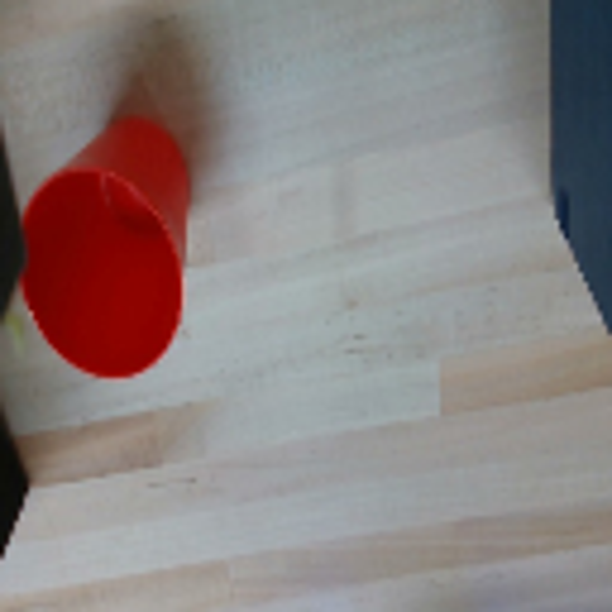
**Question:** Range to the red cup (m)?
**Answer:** About 0.337 m.

